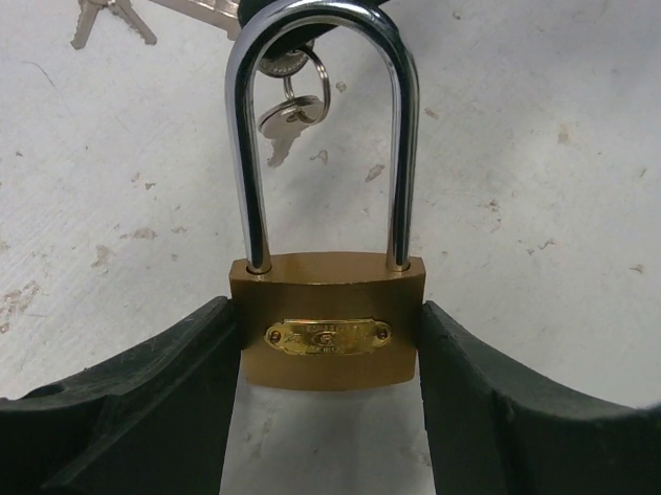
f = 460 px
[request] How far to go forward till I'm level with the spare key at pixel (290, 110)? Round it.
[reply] 3 centimeters along the approach axis.
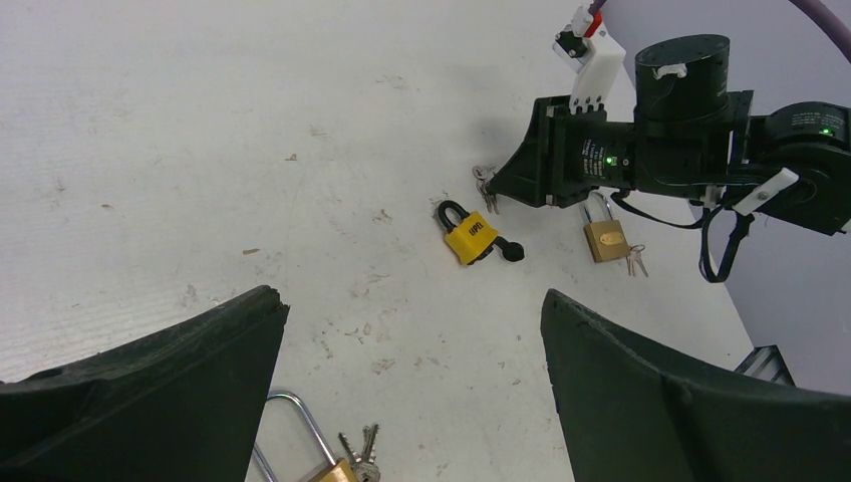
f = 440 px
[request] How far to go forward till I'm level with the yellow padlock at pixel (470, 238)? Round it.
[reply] 19 centimeters along the approach axis.
